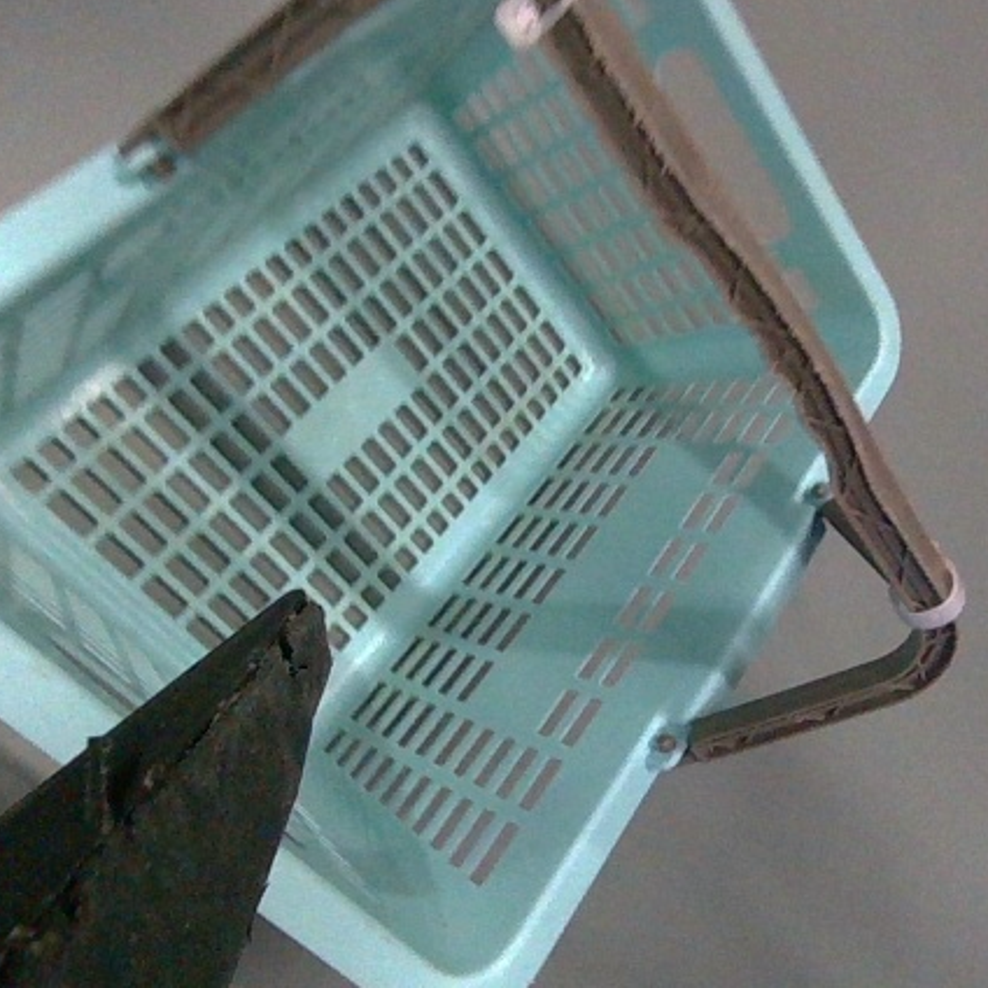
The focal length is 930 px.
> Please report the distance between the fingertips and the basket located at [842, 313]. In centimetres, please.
41.1 cm from the fingertips.
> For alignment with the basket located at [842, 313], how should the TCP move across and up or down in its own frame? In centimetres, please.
You'd move 11.6 cm to the right and 11.8 cm down.
